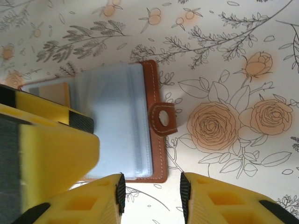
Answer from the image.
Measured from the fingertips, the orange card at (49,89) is 152 millimeters away.
